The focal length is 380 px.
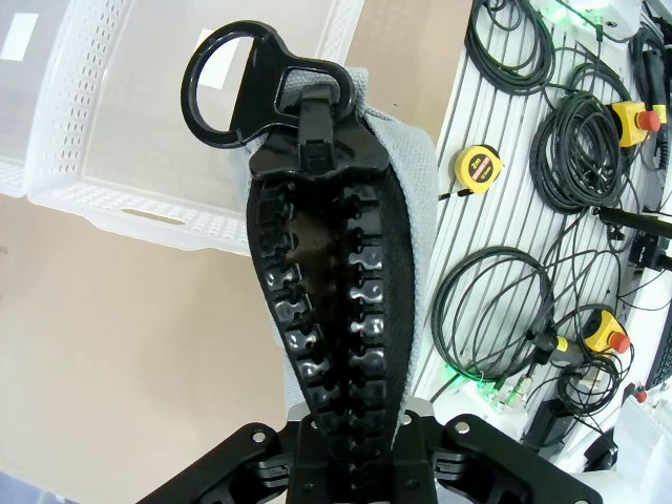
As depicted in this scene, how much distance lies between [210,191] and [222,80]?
0.097m

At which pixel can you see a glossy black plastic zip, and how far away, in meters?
(324, 315), 0.094 meters

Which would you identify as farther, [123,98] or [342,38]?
[123,98]

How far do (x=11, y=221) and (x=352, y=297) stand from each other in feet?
1.252

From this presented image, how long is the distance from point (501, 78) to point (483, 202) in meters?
0.189

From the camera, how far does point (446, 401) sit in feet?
1.958

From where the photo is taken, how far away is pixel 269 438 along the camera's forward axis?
10.2 centimetres

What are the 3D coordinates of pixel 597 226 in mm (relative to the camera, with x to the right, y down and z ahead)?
(495, -56, 595)

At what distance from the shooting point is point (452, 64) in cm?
32.9

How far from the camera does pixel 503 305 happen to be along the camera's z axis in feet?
1.927

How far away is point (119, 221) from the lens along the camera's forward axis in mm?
238

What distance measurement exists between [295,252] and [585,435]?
90.5 centimetres

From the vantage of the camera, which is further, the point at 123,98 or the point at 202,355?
the point at 202,355

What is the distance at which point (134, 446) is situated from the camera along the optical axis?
1.210ft

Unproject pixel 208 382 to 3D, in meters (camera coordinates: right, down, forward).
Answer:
(-0.132, 0.131, 0.365)

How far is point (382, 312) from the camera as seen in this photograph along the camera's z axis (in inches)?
3.50

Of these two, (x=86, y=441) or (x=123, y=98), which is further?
(x=86, y=441)

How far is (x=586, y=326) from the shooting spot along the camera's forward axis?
628 millimetres
